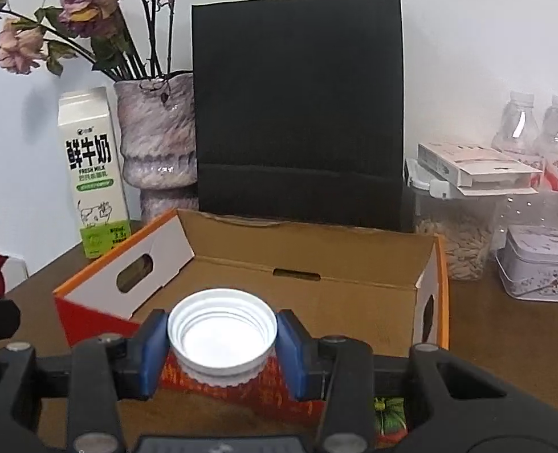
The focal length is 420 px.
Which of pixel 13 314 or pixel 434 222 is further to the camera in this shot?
pixel 434 222

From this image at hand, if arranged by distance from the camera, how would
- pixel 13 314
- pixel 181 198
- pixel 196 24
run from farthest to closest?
1. pixel 181 198
2. pixel 196 24
3. pixel 13 314

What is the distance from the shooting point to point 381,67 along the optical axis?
0.41m

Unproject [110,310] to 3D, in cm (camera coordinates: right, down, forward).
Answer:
(-17.0, 8.6, 40.1)

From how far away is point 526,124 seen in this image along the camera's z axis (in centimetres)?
47.0

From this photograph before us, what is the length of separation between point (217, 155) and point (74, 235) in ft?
1.49

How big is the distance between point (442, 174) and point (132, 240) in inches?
13.91

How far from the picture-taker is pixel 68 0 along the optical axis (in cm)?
37.6

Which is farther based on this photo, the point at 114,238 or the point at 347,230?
the point at 114,238

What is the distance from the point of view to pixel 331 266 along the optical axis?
49.3 centimetres

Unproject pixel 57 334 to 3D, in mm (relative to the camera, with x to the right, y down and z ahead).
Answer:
(-233, 118, 396)

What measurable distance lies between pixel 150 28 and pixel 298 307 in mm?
360

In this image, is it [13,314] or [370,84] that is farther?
[370,84]

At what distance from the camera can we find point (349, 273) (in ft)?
1.60

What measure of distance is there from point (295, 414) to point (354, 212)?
0.838 feet

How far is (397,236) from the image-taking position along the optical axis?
452 millimetres

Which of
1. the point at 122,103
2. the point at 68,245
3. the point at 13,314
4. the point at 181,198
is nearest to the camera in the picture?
the point at 13,314

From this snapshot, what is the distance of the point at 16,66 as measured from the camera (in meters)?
0.41

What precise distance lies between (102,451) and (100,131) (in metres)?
0.52

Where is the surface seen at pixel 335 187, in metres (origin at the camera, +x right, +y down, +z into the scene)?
(0.065, -0.044, 0.481)

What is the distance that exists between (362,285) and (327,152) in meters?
0.16

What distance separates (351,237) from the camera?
1.543 feet

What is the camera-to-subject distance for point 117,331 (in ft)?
1.05
